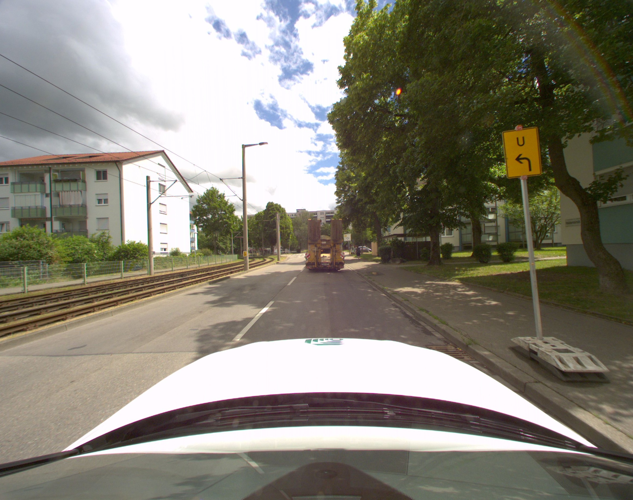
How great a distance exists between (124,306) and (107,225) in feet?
89.9

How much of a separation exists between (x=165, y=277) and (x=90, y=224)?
18.1m

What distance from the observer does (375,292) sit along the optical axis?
839cm

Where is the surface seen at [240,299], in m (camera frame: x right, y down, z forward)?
(-2.48, 1.56, 7.36)

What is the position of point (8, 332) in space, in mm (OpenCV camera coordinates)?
(-6752, 1786, 5126)

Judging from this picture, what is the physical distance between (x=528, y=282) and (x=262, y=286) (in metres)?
9.33

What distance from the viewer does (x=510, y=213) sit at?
26.8 meters

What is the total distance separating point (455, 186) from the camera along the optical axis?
26.5 ft

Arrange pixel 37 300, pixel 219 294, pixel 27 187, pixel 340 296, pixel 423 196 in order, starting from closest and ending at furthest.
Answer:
pixel 340 296
pixel 219 294
pixel 37 300
pixel 423 196
pixel 27 187

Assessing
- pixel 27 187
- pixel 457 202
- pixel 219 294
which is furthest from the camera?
pixel 27 187

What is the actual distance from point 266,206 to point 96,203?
40632 millimetres

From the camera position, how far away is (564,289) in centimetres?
604

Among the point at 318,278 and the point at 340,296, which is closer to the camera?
the point at 340,296

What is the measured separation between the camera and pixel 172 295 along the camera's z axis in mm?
7995

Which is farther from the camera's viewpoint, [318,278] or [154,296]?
[318,278]

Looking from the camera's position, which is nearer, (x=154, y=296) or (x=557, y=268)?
(x=154, y=296)

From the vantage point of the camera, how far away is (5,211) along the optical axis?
2703 centimetres

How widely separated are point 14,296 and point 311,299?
1224cm

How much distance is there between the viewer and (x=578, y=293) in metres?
5.59

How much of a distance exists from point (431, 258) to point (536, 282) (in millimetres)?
6868

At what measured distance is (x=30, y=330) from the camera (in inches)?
210

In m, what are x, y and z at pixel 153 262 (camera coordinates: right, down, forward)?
(-12.86, 1.08, 18.16)

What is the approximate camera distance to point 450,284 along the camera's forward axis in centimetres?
849
